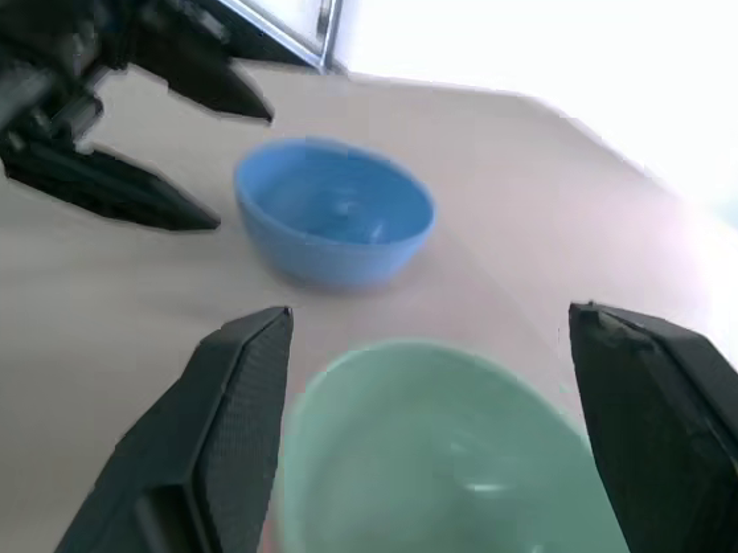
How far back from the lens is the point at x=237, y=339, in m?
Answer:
0.079 metres.
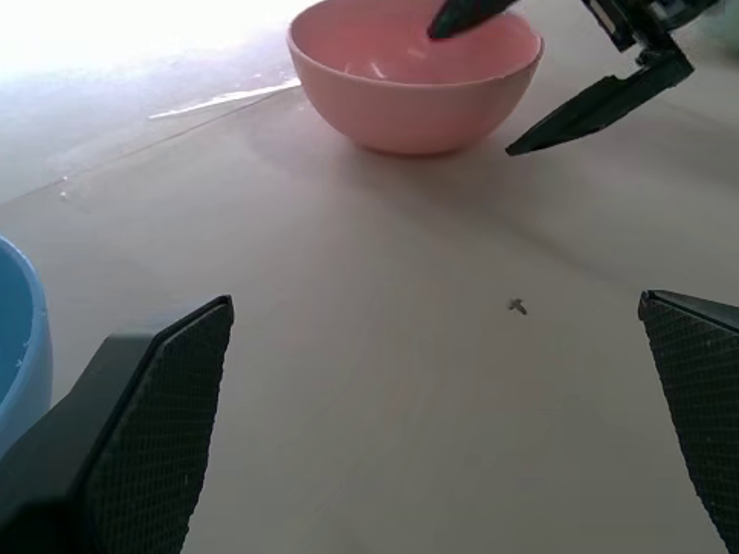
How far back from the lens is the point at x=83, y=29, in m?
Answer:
0.447 metres.
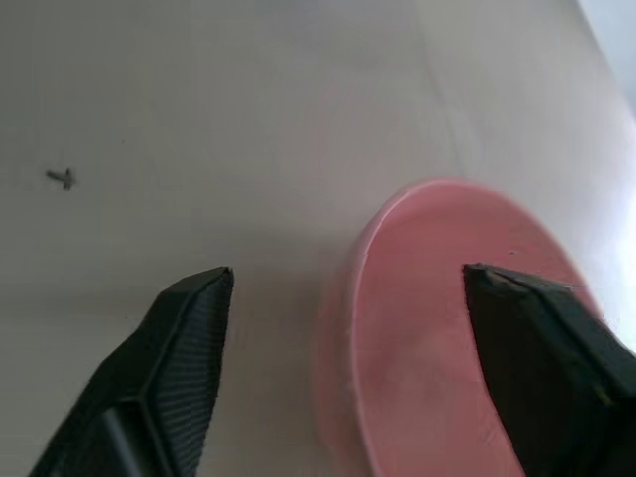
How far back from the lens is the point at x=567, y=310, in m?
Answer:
0.068 metres.
